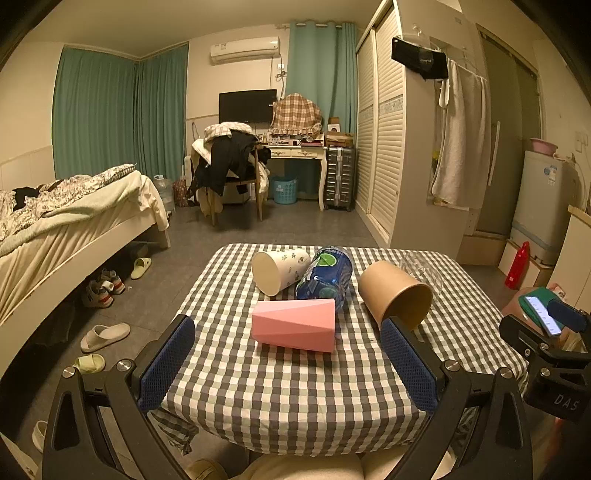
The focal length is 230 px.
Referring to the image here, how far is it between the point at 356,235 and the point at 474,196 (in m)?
1.063

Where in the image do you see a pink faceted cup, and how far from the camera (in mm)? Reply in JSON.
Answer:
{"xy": [296, 325], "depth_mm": 241}

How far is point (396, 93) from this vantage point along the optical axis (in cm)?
121.7

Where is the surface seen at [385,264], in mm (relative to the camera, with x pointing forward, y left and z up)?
(313, -143, -19)

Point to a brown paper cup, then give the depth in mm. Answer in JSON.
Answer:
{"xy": [395, 292], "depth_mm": 251}

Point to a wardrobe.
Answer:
(399, 148)

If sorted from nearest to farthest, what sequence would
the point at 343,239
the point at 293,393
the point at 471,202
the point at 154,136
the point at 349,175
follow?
the point at 293,393 → the point at 471,202 → the point at 343,239 → the point at 349,175 → the point at 154,136

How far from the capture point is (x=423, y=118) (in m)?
1.009

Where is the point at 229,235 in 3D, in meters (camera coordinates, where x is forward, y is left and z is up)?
(1.878, 0.494, 0.142)

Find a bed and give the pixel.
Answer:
(55,229)

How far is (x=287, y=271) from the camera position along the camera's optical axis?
1.128ft

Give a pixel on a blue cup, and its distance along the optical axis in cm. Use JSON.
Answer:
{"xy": [327, 277], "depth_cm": 30.3}

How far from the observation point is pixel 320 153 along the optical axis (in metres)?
2.236

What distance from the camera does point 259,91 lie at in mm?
2303

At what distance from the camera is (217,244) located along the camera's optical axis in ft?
5.634

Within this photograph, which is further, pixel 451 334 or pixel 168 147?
pixel 168 147

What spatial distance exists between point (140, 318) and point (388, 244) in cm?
157.0

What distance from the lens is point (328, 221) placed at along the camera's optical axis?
2.201m

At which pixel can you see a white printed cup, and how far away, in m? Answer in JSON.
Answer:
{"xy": [277, 271], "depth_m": 0.333}

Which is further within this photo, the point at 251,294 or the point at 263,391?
the point at 251,294

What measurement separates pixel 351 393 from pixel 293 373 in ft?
0.230

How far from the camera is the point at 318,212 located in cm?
245.5

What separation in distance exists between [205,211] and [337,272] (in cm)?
202.6
